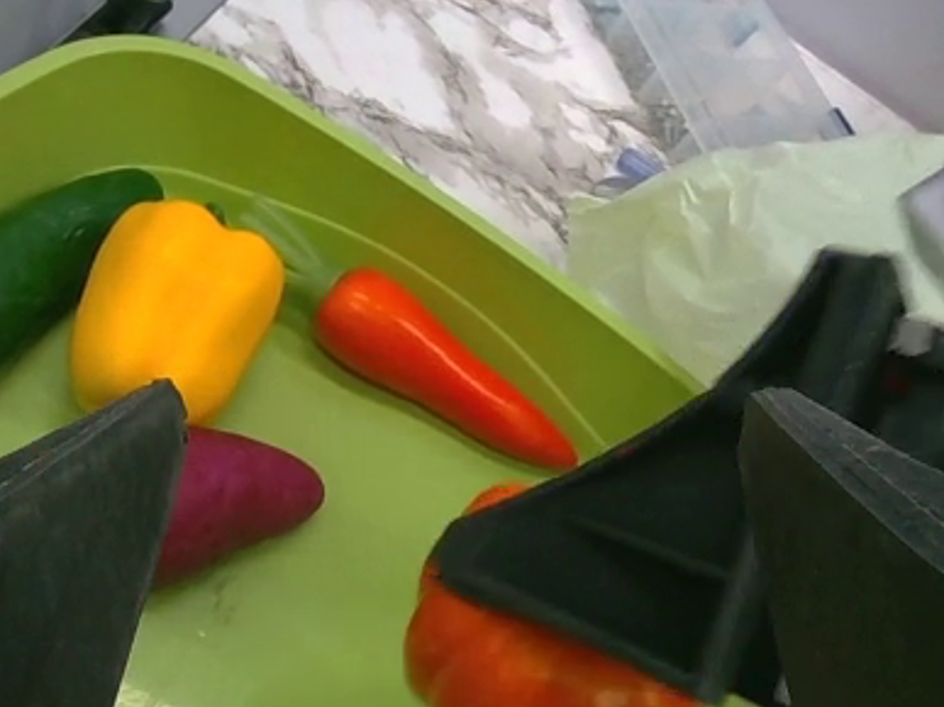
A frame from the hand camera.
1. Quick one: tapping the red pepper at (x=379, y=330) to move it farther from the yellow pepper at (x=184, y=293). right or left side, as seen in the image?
left
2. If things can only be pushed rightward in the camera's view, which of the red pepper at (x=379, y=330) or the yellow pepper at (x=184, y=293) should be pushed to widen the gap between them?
the red pepper
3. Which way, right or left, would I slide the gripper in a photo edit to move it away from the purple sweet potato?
right
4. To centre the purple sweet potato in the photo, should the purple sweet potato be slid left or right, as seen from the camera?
right
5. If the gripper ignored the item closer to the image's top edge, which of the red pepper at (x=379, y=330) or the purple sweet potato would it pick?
the purple sweet potato
